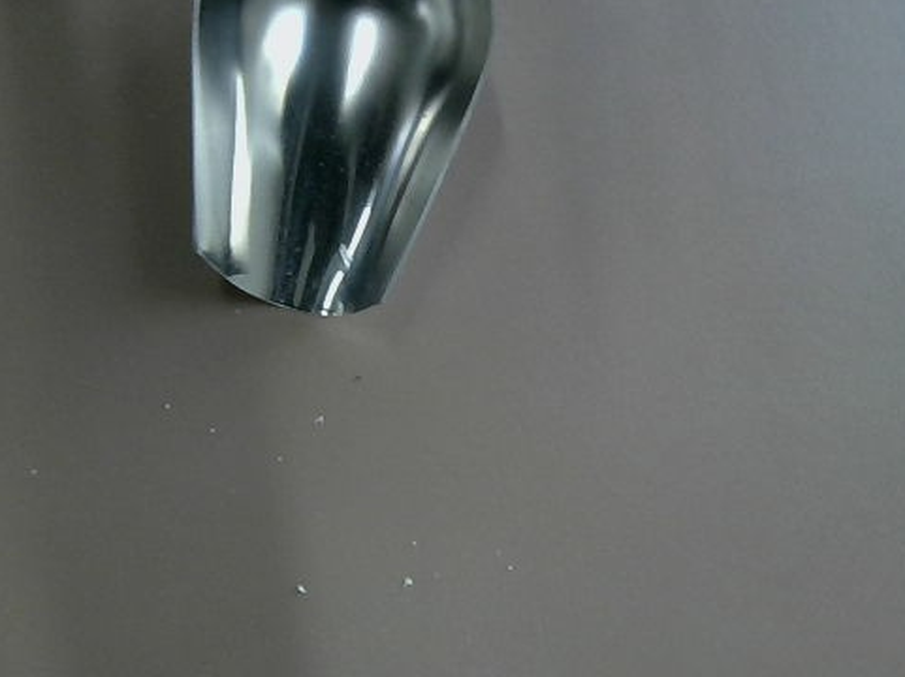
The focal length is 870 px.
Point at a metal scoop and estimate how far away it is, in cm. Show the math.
Pixel: (339, 91)
Opposite edges: (192, 90), (475, 90)
Apparent span = 475 - 192 = 283 px
Actual span: about 9.4 cm
Distance from the camera = focal length * actual span / apparent span = 870 * 9.4 / 283 = 28.9 cm
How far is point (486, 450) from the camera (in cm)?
32.0
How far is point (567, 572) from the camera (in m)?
0.321
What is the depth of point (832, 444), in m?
0.323
